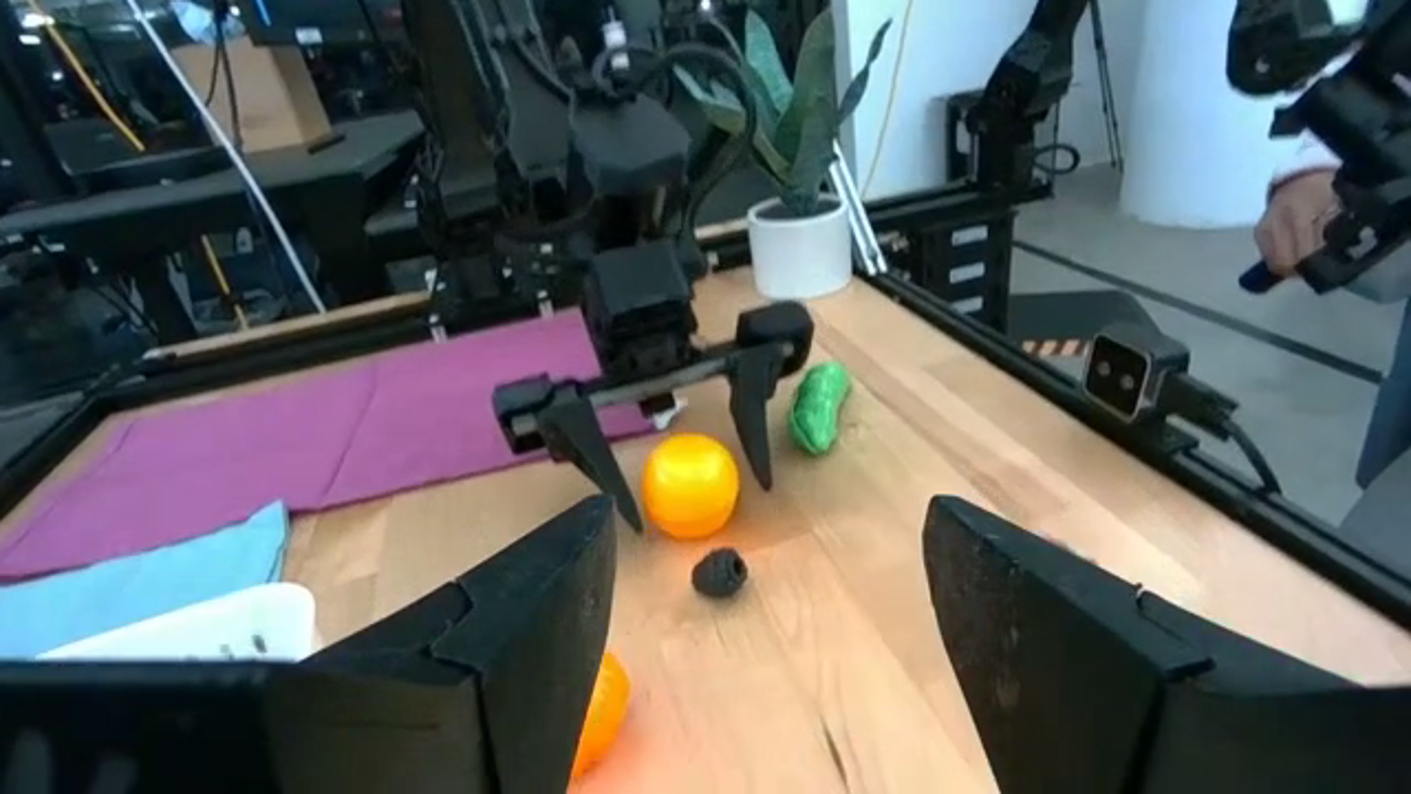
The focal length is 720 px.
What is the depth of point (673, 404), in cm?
49.4
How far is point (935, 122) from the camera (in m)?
3.42
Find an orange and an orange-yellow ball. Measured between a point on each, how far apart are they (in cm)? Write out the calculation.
Orange: at (614, 704), depth ≈ 27.4 cm
Orange-yellow ball: at (693, 473), depth ≈ 37.7 cm
Gap across the image ≈ 8.4 cm
Depth gap = 37.7 − 27.4 = 10.3 cm
Total distance = √(gap across the image² + depth gap²) = √(8.4² + 10.3²) = 13.3 cm
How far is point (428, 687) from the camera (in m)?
0.05
